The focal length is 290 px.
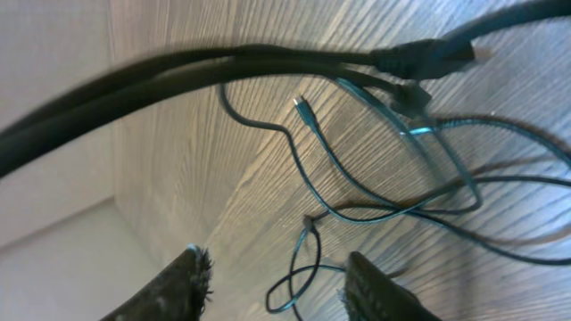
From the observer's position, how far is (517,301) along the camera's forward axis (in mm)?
248

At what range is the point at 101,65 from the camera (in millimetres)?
573

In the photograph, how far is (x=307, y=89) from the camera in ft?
0.97

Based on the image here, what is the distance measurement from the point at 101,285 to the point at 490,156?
1.05 m

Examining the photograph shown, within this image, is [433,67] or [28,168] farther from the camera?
[28,168]

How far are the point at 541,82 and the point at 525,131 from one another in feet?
0.11

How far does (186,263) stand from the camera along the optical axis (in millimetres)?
78

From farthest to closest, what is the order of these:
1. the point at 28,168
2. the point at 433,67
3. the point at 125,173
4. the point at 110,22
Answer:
the point at 125,173 → the point at 28,168 → the point at 110,22 → the point at 433,67

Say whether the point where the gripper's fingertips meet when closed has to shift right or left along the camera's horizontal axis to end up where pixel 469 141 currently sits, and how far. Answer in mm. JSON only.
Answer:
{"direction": "right", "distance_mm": 143}

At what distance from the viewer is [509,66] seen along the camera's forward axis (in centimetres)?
18.7

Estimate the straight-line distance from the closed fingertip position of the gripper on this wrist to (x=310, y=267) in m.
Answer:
0.35

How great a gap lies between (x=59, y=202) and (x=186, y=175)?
1.808 ft

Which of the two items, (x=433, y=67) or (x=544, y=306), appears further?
(x=544, y=306)

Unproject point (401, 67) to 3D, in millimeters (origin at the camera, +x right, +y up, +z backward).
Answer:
(90, 70, -219)

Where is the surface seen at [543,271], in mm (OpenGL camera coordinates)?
(204, -88, -225)

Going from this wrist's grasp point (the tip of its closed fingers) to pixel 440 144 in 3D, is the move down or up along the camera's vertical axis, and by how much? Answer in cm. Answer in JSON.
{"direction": "up", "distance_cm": 4.7}

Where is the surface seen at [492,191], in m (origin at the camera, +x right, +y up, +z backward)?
(0.163, -0.025, -0.224)

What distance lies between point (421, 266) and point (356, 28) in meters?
0.24

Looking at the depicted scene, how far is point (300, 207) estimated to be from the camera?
1.241ft

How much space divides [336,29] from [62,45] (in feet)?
1.62

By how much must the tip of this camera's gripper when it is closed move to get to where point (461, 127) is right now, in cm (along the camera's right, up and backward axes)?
(13.7, 5.9, -12.5)

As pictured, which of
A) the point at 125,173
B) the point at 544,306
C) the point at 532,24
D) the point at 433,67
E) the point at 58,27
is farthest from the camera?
the point at 125,173

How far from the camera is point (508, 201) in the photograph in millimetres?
220

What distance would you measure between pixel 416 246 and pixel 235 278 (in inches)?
16.88

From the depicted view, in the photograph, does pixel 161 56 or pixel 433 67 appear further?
pixel 161 56

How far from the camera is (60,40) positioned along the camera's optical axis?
0.48 metres

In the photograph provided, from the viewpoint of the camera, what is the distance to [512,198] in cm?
21.8
